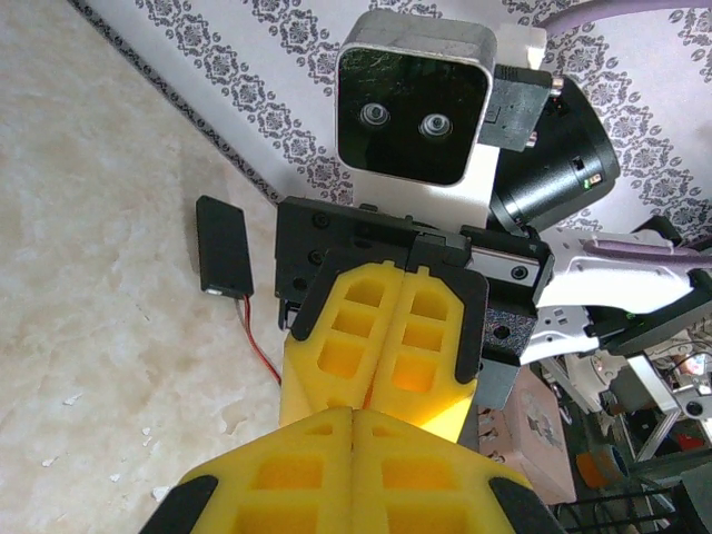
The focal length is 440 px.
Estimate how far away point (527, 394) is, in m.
0.858
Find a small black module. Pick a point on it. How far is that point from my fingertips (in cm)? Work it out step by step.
Where the fingertips would meet: at (352, 430), depth ≈ 9.4 cm
Small black module: at (226, 273), depth ≈ 55.7 cm
Ahead = object depth - fingertip depth = 55.7 - 9.4 = 46.3 cm
Right of the fingertips ≈ -15.6 cm
Down from the fingertips ≈ -3.1 cm
Total distance = √(ahead² + right² + down²) = √(46.3² + (-15.6)² + (-3.1)²) = 49.0 cm
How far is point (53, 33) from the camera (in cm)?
58.2
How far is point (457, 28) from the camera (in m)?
0.121
